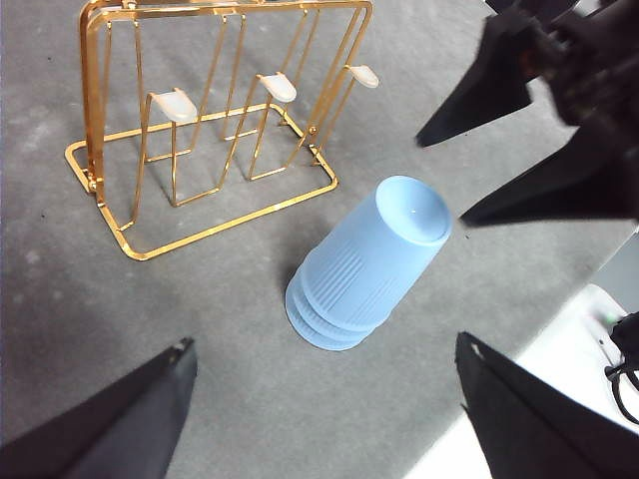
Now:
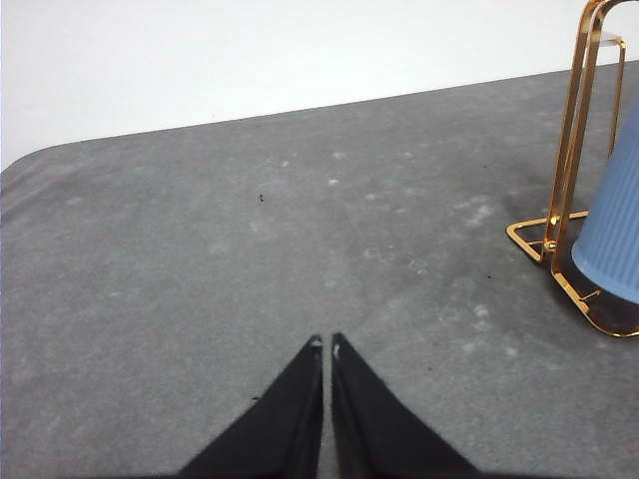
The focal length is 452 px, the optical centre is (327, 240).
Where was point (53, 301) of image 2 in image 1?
out of view
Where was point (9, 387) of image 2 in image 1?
out of view
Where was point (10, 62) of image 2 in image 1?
out of view
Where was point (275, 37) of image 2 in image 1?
out of view
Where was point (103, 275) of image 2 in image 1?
out of view
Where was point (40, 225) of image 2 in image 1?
out of view
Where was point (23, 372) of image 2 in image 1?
out of view
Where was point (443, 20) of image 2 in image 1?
out of view
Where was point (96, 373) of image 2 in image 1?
out of view
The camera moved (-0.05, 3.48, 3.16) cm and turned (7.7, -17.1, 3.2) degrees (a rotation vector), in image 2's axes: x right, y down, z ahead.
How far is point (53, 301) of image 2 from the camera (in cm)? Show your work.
In image 1: out of view, so can't triangulate
Depth by eye ≈ 34.9 cm
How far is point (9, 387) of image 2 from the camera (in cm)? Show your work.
In image 1: out of view, so can't triangulate
Depth by eye ≈ 29.0 cm
